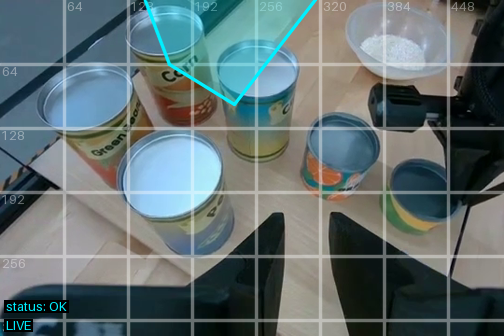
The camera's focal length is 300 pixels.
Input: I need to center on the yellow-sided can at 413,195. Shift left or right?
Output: Right.
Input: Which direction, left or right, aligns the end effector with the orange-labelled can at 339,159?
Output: Right.
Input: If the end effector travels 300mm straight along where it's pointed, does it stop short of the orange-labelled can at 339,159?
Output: No.
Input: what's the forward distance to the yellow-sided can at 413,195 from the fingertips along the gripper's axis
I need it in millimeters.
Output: 162mm.
